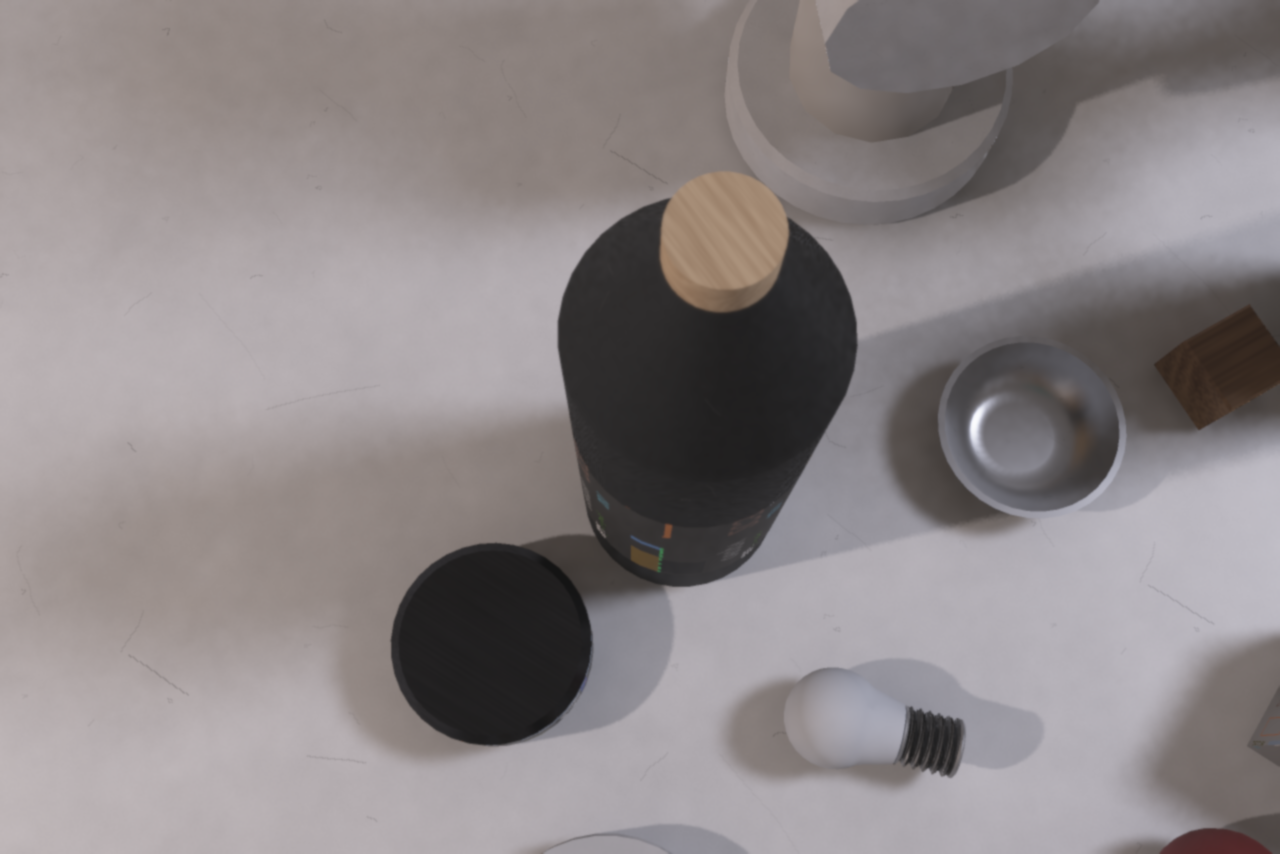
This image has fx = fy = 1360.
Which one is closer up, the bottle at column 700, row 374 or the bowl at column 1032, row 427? bottle
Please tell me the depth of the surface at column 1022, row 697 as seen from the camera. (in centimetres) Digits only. 60.1
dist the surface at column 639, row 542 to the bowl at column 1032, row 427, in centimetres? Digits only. 21.6
